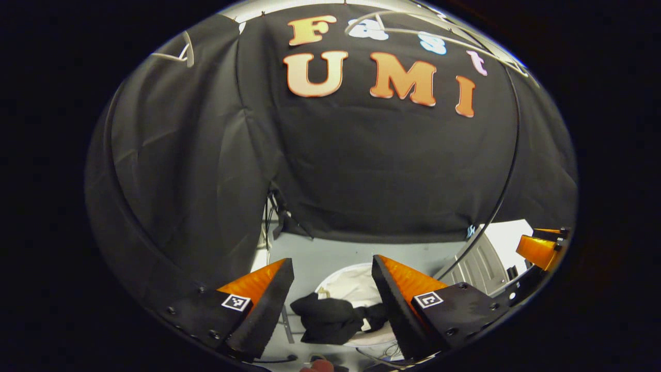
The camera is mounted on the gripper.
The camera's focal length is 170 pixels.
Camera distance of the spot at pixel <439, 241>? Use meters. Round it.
0.93
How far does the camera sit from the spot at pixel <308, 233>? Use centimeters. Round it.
106
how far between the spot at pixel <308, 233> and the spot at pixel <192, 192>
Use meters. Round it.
0.76
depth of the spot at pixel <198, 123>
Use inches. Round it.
19
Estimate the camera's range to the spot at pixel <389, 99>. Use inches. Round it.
25
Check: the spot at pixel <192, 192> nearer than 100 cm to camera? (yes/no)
Yes
